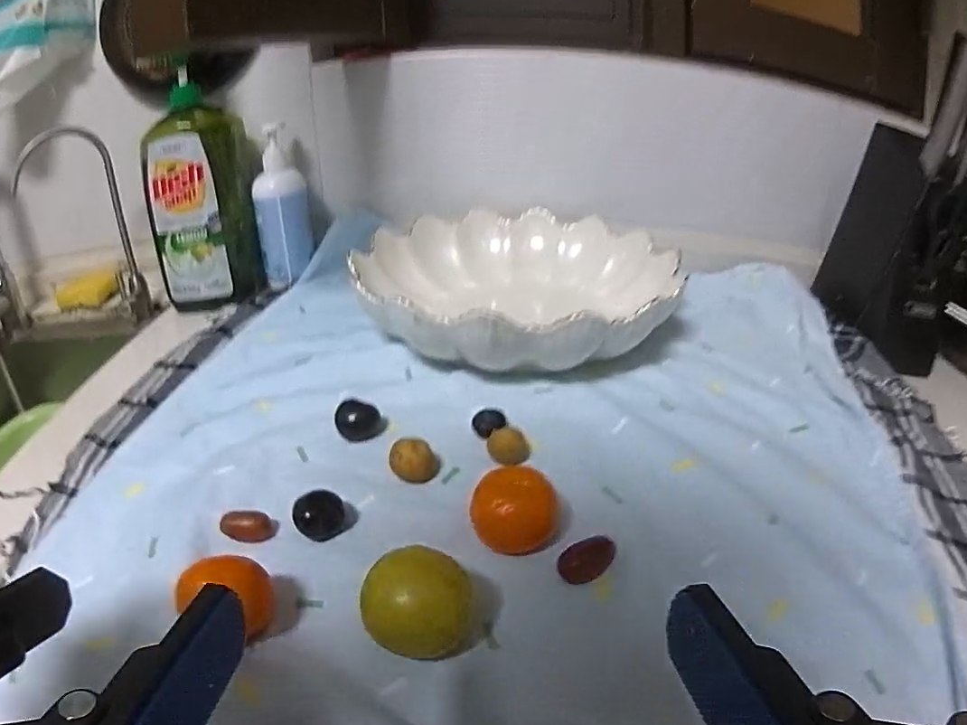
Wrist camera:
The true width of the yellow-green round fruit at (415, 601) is 4.7 centimeters.
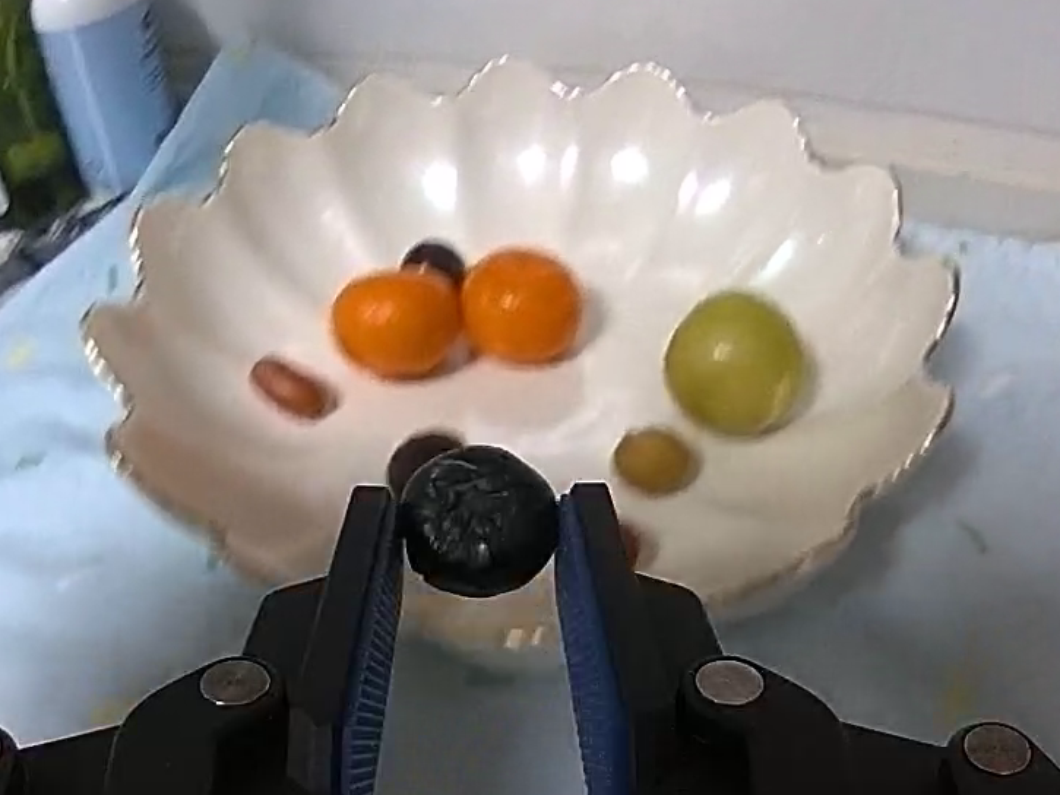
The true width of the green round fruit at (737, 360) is 4.7 centimeters.
